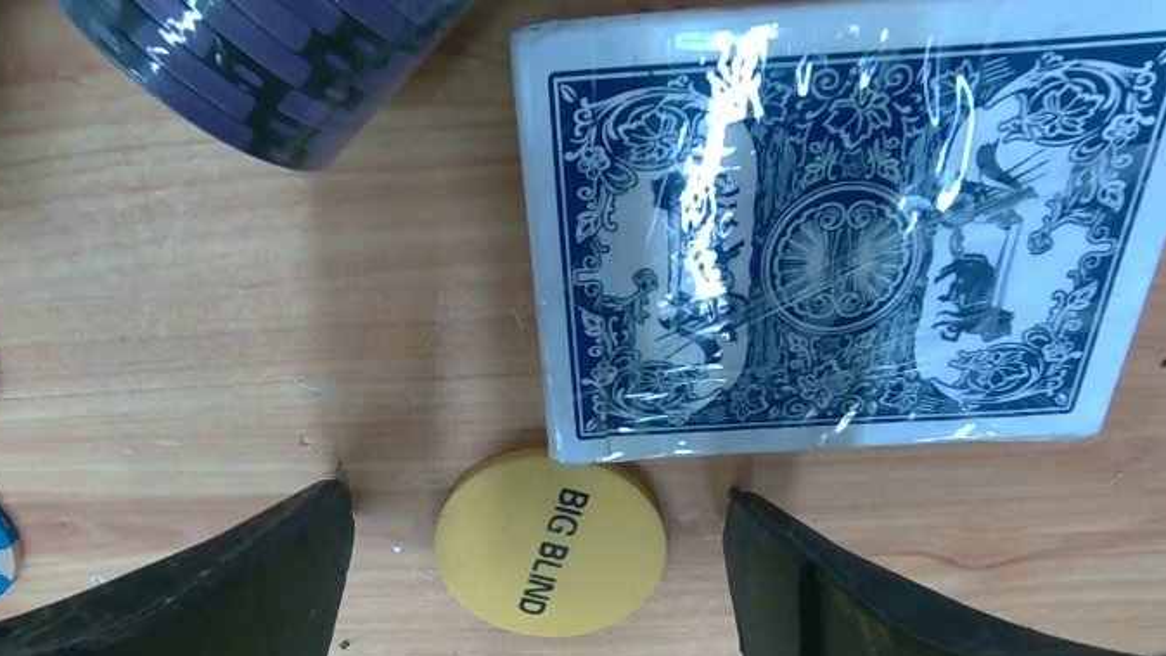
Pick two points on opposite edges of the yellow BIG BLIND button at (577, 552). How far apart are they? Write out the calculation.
True size ≈ 4.7 cm
Edges: (440, 520), (662, 573)
Size in pixels = √((662 - 440)² + (573 - 520)²) = 228 px
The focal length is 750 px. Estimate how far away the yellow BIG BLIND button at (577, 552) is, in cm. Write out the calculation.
Distance = focal length · true size / size in pixels = 750 · 4.7 / 228 = 15.5 cm
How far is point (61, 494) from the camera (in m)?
0.152
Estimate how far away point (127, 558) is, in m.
0.160
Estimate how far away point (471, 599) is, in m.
0.160
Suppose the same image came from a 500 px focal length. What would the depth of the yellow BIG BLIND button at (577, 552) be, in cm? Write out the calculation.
Distance = focal length · true size / size in pixels = 500 · 4.7 / 228 = 10.3 cm
